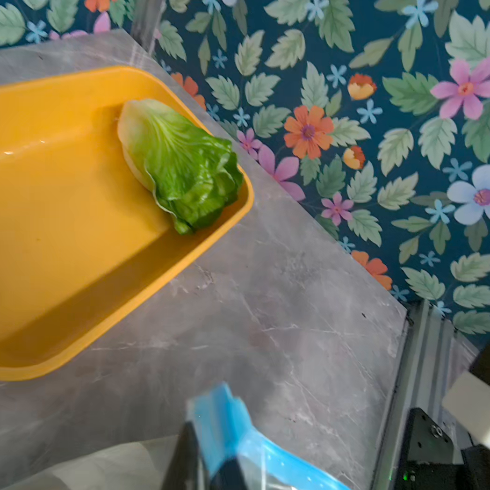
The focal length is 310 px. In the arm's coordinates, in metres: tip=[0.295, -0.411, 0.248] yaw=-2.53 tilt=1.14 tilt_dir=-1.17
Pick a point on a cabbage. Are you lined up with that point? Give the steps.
Cabbage: pixel (182, 162)
Spot straight below the gripper: (101, 477)
Offset right in the image ≈ 0.022 m
Offset up in the image ≈ 0.274 m
Image right, in the arm's axes = (cos(yaw), sin(yaw)) = (cos(-2.53), sin(-2.53)) = (-0.819, -0.574)
Image up, in the arm's axes = (-sin(yaw), cos(yaw)) = (0.574, -0.819)
Move = offset right · image right + offset up · image up = 0.022 · (-0.819, -0.574) + 0.274 · (0.574, -0.819) = (0.139, -0.237) m
Target = tip + move = (0.295, -0.411) + (0.139, -0.237) = (0.434, -0.648) m
Distance to move = √(0.139² + (-0.237)²) = 0.275 m
Lined up (within 0.02 m)? 0.275 ≥ 0.02, so no
